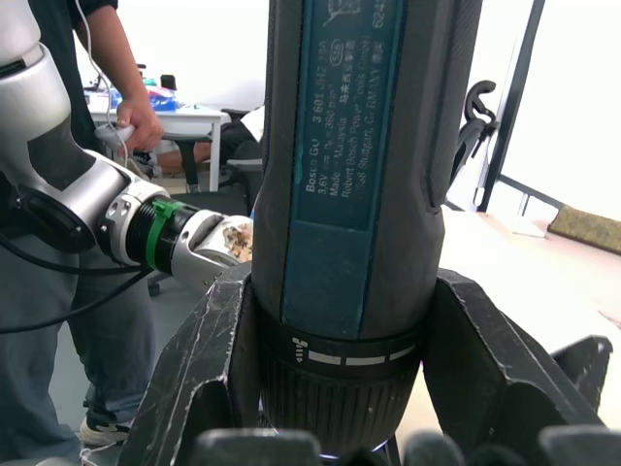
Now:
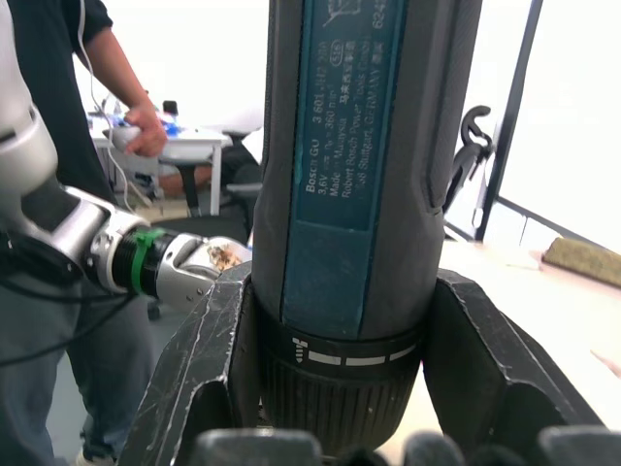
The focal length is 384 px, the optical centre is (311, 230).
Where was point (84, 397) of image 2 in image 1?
[86, 366]
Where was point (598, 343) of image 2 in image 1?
[605, 304]
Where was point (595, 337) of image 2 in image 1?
[602, 299]
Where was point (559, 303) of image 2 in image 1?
[565, 268]
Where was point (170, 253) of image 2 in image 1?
moved
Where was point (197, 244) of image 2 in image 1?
moved
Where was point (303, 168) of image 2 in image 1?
moved
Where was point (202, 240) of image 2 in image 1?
moved
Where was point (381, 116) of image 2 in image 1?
on the gripper
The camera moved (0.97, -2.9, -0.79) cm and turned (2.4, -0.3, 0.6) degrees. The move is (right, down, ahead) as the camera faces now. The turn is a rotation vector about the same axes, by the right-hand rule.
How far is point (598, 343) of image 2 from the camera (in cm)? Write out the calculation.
Same point in image 1: (605, 304)
Lens distortion: small
Corrected for the turn = (605, 304) rotated by (-2.4, 0.3, -0.6) degrees = (612, 318)
Disparity in y = 318 - 343 = -25 px
Pixels from centre = 318 - 230 = 88 px
Depth = (focal length * move down - pixels from centre * move ahead) / disparity = (384 * (-2.9) - 88 * (-0.79)) / (-25) = (-1113.6 - (-69.52)) / (-25) = -1044.08 / (-25) = 41.8 cm
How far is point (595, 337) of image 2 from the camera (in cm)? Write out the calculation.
Same point in image 1: (602, 299)
Lens distortion: small
Corrected for the turn = (602, 299) rotated by (-2.4, 0.3, -0.6) degrees = (608, 313)
Disparity in y = 313 - 337 = -24 px
Pixels from centre = 313 - 230 = 83 px
Depth = (focal length * move down - pixels from centre * move ahead) / disparity = (384 * (-2.9) - 83 * (-0.79)) / (-24) = (-1113.6 - (-65.57)) / (-24) = -1048.03 / (-24) = 43.7 cm
